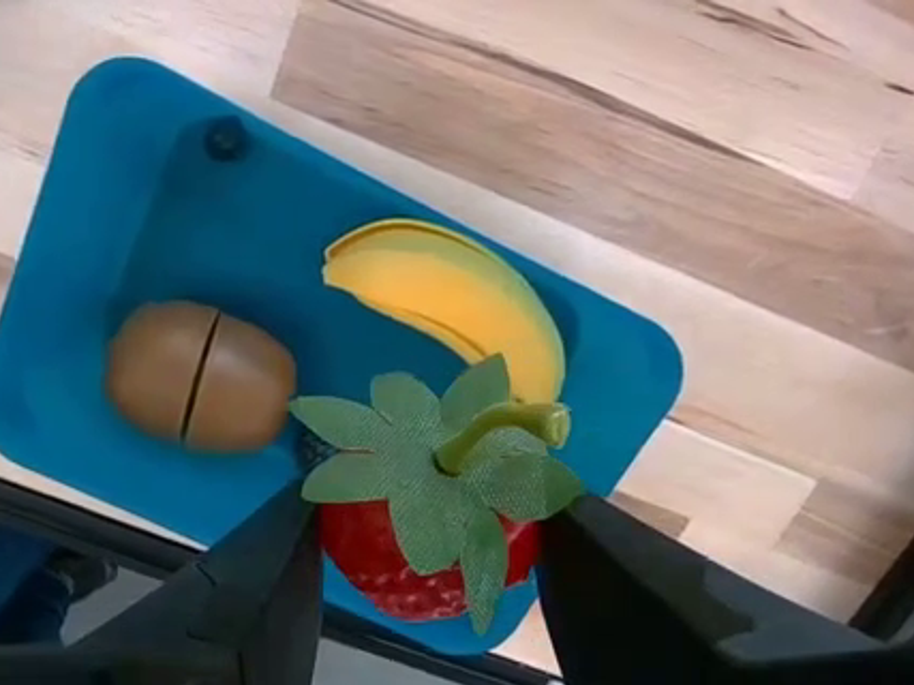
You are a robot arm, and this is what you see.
Prompt: Fingertips: closer than 3 centimetres to the red strawberry at pixel <416, 598>? (Y/N)
Response: Y.

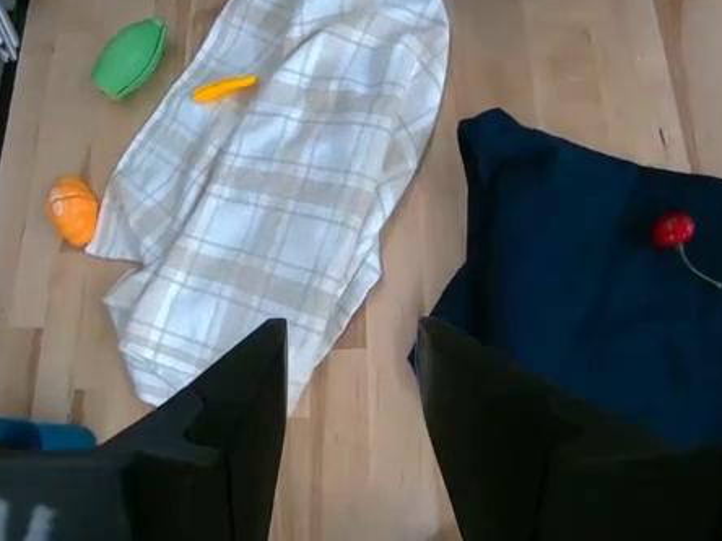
Prompt: Fingertips: closer than 20 centimetres to the navy cloth at pixel <683, 353>? (Y/N)
Response: N.

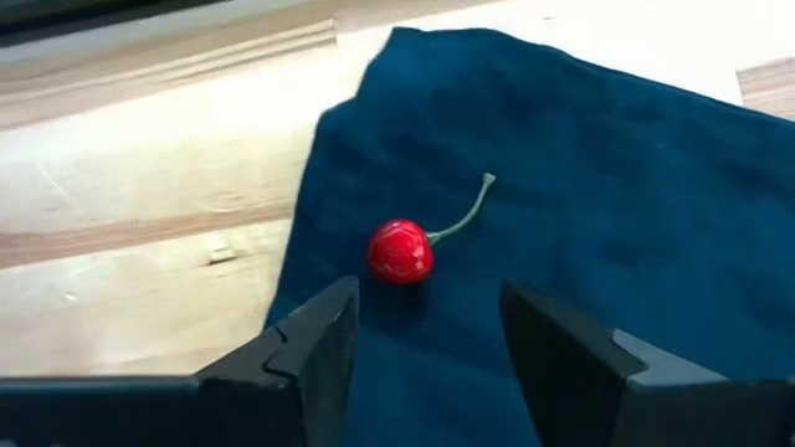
Prompt: Fingertips: closer than 18 centimetres to the navy cloth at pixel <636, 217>? (Y/N)
Response: Y.

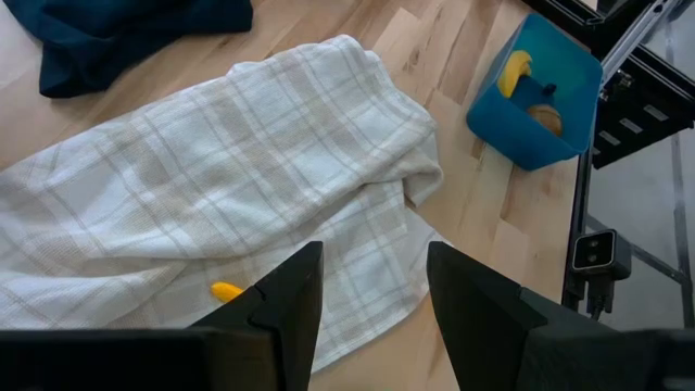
Prompt: Fingertips: closer than 20 centimetres to the navy cloth at pixel <100, 34>? (Y/N)
Response: N.

